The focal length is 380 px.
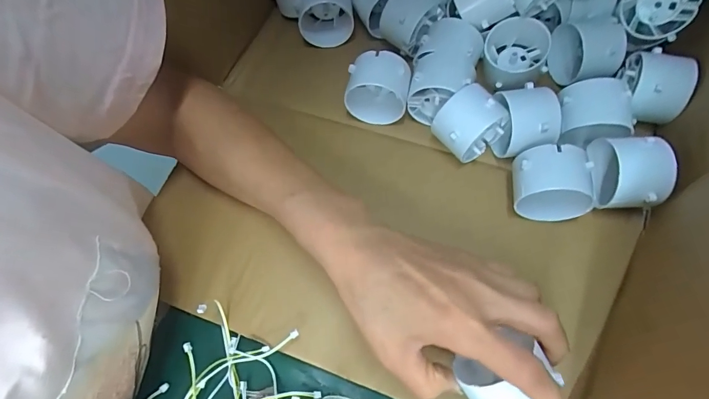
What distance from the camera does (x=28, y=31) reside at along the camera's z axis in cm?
17.5

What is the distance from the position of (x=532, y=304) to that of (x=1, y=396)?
0.760ft

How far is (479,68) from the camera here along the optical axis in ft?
1.107

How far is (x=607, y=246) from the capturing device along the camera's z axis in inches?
10.63

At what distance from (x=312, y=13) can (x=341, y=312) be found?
268mm

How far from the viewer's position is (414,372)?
0.205 meters

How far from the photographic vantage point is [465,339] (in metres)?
0.189

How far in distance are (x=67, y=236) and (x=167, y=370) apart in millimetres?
137

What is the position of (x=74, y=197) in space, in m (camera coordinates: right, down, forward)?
(-0.138, -0.001, 0.189)

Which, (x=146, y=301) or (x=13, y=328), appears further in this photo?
(x=146, y=301)

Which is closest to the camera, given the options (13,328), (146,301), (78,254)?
(13,328)

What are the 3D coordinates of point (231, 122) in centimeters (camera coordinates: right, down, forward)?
(-8.8, -5.5, 27.5)

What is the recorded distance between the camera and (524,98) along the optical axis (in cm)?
27.8

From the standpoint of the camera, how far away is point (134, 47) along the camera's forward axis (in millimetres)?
211

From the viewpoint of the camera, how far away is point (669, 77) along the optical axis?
0.888 feet

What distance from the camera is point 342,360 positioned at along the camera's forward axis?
25.6 centimetres

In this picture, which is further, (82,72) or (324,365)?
(324,365)

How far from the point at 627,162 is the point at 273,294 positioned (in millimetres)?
252

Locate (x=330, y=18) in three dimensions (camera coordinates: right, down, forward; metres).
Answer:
(-0.023, -0.172, 0.364)

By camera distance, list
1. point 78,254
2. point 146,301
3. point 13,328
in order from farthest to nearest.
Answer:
point 146,301
point 78,254
point 13,328

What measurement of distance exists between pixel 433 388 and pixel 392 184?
0.507 feet

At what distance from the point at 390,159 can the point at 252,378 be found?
7.55 inches
